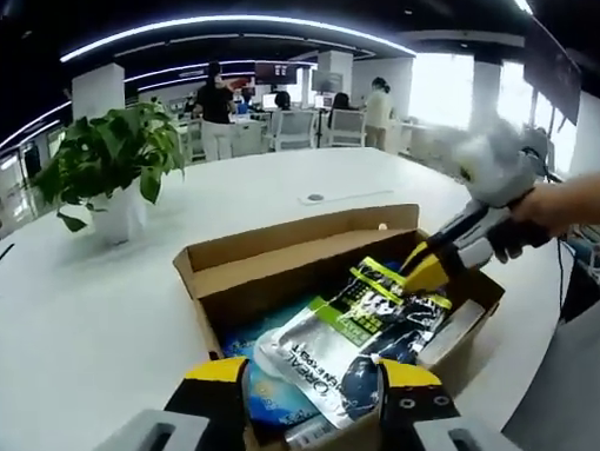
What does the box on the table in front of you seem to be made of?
It seems to be made of brown cardboard.

From the camera, how far is pixel (115, 200)?
Pixel (115, 200) lies at roughly 402 mm from the camera.

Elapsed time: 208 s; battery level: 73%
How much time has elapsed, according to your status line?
The elapsed time is 208 seconds.

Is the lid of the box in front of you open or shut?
The lid is open.

Is the spot @ (314, 197) at less than 400 mm from the camera? Reply YES or NO.
NO.

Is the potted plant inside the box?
No, it's on the table.

Please tell me the depth of pixel (212, 260) as seen from the camera.
The camera is separated from pixel (212, 260) by 349 mm.

